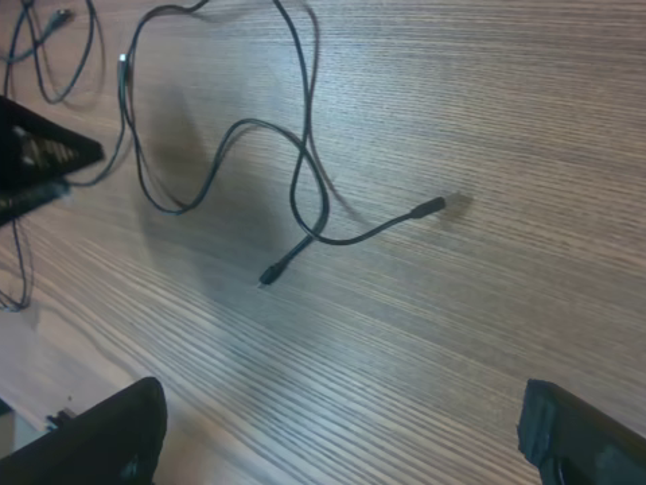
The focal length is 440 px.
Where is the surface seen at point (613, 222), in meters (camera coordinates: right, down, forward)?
(0.159, -0.011, 0.229)

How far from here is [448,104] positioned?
0.888ft

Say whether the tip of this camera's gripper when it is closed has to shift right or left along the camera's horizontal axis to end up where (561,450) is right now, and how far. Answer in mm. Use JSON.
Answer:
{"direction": "right", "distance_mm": 38}

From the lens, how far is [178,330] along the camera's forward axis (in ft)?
1.409

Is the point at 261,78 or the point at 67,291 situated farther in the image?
the point at 67,291

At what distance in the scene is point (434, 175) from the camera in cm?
28.0

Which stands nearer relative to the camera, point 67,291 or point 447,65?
point 447,65

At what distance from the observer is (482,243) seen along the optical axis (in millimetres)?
267

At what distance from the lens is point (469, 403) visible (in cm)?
28.2

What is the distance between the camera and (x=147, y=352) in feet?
1.509

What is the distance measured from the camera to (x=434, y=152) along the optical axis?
0.278 m

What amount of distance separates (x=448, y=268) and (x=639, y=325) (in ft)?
0.359

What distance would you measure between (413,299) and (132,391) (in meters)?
0.233

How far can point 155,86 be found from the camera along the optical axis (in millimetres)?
414

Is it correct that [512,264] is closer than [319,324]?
Yes

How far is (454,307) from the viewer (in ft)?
0.924

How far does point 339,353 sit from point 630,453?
0.917ft

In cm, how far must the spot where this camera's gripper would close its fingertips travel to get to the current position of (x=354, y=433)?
26.3

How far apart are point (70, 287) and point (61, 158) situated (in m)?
0.254

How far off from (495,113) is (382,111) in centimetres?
7.5

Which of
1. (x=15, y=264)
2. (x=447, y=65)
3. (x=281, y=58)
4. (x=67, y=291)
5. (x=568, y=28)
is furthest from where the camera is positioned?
(x=15, y=264)

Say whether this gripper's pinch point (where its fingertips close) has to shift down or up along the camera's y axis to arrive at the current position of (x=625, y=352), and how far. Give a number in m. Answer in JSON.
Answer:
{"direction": "down", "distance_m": 0.027}

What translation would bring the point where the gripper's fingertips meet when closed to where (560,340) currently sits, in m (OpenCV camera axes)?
(0.135, 0.023, 0.154)

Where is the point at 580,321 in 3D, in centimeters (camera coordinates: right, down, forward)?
(14.9, 4.5, 24.2)

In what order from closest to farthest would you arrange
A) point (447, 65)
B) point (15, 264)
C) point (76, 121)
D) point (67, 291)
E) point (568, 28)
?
point (568, 28), point (447, 65), point (76, 121), point (67, 291), point (15, 264)

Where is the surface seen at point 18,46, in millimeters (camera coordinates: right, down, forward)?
(-360, -232, 535)

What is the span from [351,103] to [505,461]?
26.0cm
